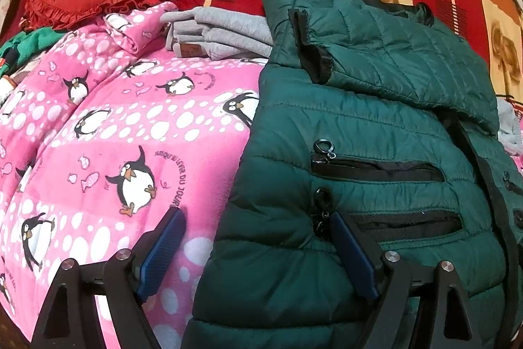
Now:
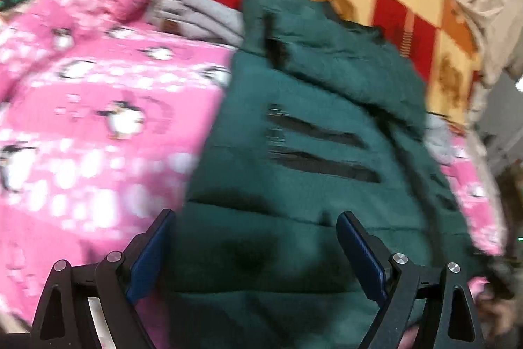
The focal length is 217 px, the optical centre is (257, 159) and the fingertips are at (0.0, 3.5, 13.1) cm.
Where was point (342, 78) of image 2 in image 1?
[398, 79]
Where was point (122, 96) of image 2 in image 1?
[133, 154]
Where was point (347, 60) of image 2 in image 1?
[399, 54]
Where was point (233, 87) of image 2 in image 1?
[263, 122]
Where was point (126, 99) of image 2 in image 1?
[137, 158]
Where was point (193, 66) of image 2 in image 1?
[215, 98]
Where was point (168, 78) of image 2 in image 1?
[185, 120]
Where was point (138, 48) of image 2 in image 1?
[157, 84]
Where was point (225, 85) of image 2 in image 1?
[251, 121]
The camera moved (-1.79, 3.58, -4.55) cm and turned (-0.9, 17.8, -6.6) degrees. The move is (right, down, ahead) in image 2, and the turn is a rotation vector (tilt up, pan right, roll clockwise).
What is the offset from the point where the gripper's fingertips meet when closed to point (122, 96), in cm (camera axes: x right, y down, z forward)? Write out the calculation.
In image 1: (133, 154)
Lens distortion: too large to triangulate
Depth by eye ≈ 15.9 cm
Right of the camera ≈ -11.9 cm
Down from the camera ≈ -5.5 cm
Offset = (right, down, depth) − fingertips = (-11.9, -5.5, 15.9) − (0.0, 3.5, 13.1) = (-11.9, -9.0, 2.8) cm
Between the fingers? no
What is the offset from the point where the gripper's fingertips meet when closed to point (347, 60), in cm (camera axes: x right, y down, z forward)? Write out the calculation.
In image 1: (399, 54)
Lens distortion: too large to triangulate
Depth by eye ≈ 27.4 cm
Right of the camera ≈ 13.2 cm
Down from the camera ≈ -14.4 cm
Offset = (right, down, depth) − fingertips = (13.2, -14.4, 27.4) − (0.0, 3.5, 13.1) = (13.2, -17.9, 14.3) cm
Between the fingers? no
